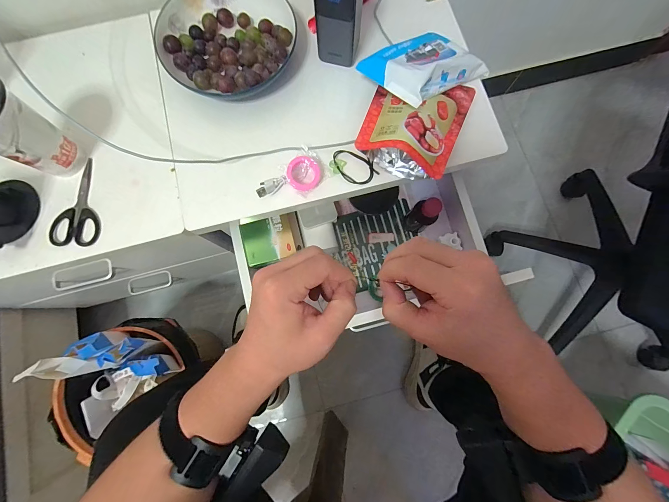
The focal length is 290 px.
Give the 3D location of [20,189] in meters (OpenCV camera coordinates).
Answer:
(-0.446, -0.087, 0.411)

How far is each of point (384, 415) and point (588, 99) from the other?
3.870 ft

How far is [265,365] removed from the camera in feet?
0.756

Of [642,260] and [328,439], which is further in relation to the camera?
[328,439]

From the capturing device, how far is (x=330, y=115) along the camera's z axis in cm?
49.6

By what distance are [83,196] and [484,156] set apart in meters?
0.571

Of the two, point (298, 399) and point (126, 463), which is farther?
point (298, 399)

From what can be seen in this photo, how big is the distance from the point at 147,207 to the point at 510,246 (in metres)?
0.936

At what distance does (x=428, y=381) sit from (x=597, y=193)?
681 mm

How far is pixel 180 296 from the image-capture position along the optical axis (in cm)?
84.5

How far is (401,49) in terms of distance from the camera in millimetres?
390

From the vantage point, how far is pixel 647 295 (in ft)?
1.417

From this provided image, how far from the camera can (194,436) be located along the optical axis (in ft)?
0.763

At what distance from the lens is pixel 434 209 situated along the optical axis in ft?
1.498

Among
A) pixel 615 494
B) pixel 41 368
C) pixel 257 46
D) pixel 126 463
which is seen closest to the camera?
pixel 615 494

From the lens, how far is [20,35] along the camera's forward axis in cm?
44.5

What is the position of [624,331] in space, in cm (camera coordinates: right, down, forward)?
(78.3, 21.7, 78.2)

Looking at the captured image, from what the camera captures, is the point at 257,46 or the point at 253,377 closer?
the point at 253,377

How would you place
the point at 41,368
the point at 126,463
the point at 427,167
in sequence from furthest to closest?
the point at 41,368 > the point at 427,167 > the point at 126,463

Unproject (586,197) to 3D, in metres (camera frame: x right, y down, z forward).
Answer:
(0.701, -0.150, 0.804)

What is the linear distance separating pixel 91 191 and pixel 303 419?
27.87 inches

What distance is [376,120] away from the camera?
0.404 m

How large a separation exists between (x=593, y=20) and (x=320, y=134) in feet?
2.981
